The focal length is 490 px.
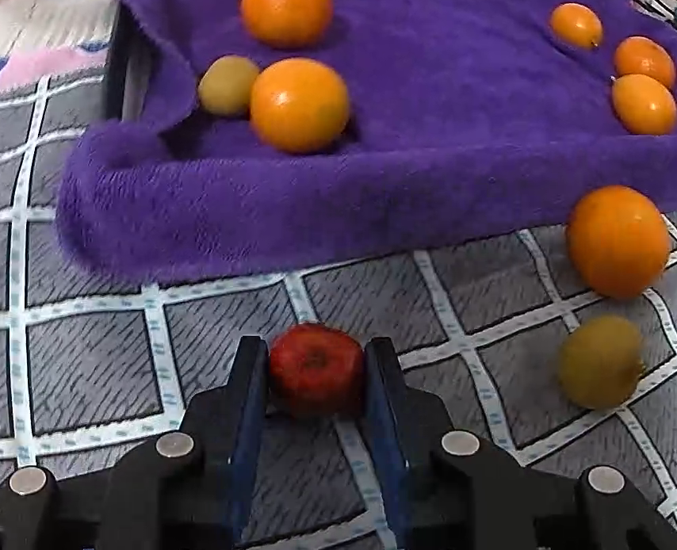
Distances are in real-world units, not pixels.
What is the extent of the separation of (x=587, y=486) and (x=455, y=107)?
17.1 cm

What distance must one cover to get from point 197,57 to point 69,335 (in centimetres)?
13.7

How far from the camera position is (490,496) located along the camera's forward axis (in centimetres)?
6.8

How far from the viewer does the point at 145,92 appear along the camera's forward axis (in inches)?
6.49

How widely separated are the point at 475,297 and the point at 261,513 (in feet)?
0.291

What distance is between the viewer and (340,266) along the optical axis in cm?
14.7

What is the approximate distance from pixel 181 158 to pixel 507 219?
10.8 centimetres

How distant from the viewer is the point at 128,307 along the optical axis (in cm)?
13.0

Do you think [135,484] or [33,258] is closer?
[135,484]

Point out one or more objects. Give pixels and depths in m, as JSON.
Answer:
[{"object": "purple towel-lined tray", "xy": [402, 193], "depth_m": 0.133}, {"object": "small red fruit", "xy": [316, 376], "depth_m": 0.109}, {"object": "yellow-green fruit", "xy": [600, 361], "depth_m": 0.117}]

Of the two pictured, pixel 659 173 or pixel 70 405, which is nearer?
pixel 70 405

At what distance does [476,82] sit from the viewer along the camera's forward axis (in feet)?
0.706

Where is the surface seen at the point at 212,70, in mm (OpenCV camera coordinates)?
(-46, -75, 164)

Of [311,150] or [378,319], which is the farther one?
[311,150]

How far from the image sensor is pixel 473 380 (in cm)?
13.1

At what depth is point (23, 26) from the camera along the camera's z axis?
0.216 metres

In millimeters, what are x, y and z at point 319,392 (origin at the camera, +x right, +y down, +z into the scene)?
(-4, 27, 109)

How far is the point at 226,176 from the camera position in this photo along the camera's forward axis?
4.60 inches
